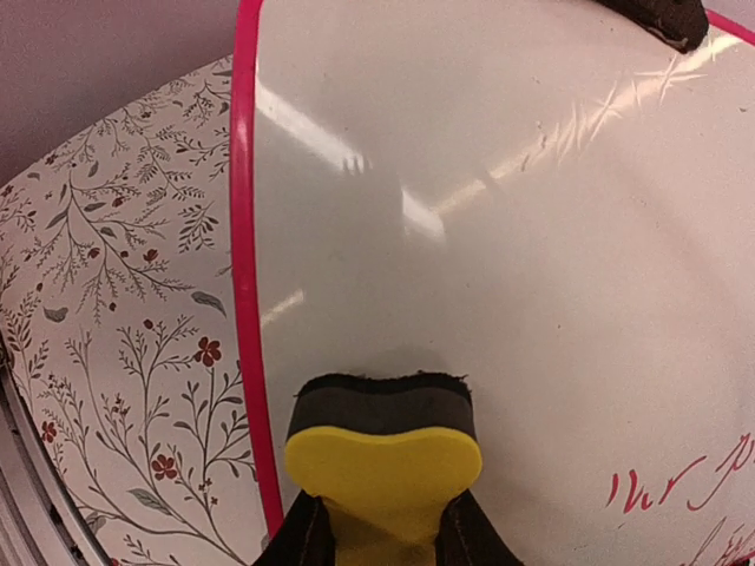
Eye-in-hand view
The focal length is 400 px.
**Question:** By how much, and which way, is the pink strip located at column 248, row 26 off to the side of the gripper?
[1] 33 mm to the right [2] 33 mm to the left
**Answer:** 2

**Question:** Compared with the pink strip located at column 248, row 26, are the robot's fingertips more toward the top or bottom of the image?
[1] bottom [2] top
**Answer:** 1

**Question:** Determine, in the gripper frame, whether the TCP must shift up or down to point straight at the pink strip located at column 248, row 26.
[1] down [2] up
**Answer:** 2

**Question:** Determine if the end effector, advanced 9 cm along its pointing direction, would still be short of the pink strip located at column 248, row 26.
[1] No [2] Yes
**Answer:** 1

